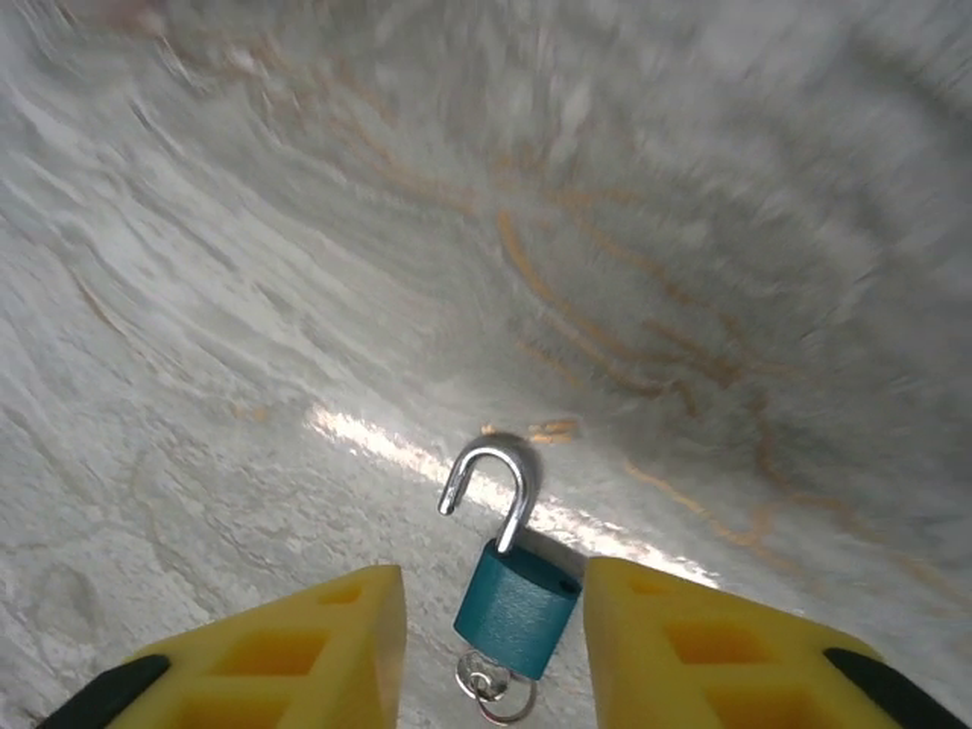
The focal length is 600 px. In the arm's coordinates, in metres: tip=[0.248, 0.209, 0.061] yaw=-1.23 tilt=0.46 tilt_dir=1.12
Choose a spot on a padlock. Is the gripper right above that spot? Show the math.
Padlock: at (517, 606)
Going straight down, the gripper lands at: (561, 492)
Offset right in the picture: about -0.008 m
Offset up in the picture: about -0.025 m
Picture right, in the arm's axes = (cos(yaw), sin(yaw)) = (cos(-1.23), sin(-1.23)) = (0.334, -0.942)
Picture up, in the arm's axes = (-sin(yaw), cos(yaw)) = (0.942, 0.334)
Move = offset right * picture right + offset up * picture up = -0.008 * (0.334, -0.942) + (-0.025) * (0.942, 0.334) = (-0.026, -0.001) m
Target = tip + move = (0.248, 0.209) + (-0.026, -0.001) = (0.222, 0.208) m
Distance to move = sqrt((-0.026)^2 + (-0.001)^2) = 0.026 m
Lined up (within 0.02 m)? 0.026 >= 0.02, so no
